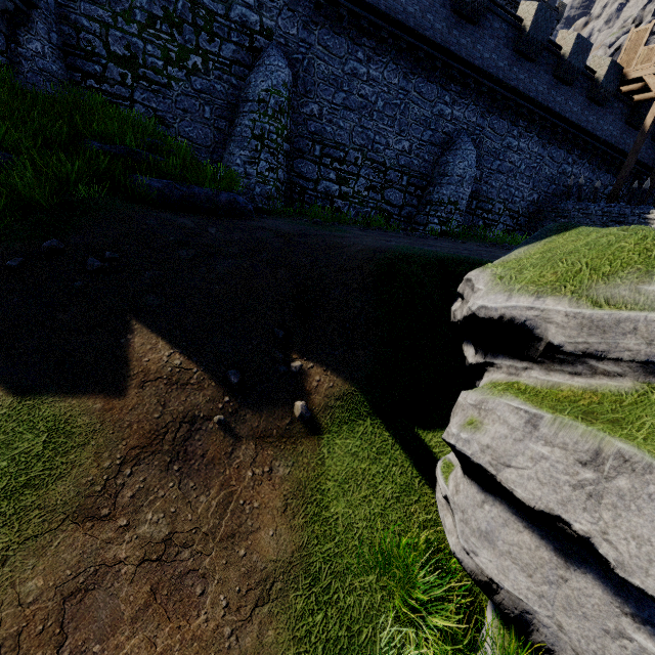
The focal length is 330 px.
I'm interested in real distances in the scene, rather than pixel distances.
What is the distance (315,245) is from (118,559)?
24.4ft

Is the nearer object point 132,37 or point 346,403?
point 346,403

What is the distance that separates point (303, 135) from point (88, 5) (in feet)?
27.2

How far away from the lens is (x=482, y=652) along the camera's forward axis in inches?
145

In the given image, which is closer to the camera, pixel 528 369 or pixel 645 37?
pixel 528 369

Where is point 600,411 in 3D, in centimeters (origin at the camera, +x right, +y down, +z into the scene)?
(231, 72, 277)

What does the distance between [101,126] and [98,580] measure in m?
9.80

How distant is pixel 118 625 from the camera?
327cm

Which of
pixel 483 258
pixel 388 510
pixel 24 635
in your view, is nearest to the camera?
pixel 24 635

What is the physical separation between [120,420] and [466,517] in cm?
472

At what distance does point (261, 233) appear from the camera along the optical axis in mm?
9164

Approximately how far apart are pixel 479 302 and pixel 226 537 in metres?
4.30

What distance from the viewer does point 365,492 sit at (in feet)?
17.0

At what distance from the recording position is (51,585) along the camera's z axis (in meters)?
3.30

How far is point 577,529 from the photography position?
256 cm

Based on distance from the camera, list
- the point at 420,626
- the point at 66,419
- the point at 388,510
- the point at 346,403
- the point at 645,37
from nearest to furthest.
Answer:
the point at 420,626 < the point at 66,419 < the point at 388,510 < the point at 346,403 < the point at 645,37

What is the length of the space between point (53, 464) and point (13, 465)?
1.27ft

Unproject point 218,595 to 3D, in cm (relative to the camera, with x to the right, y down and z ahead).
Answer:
(-125, 306, 375)

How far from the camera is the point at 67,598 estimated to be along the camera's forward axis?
3277mm

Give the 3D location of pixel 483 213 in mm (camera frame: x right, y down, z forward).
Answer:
(9434, -6898, 19797)

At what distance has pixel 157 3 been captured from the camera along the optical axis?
1171cm

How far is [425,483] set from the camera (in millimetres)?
5402

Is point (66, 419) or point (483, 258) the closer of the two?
point (66, 419)
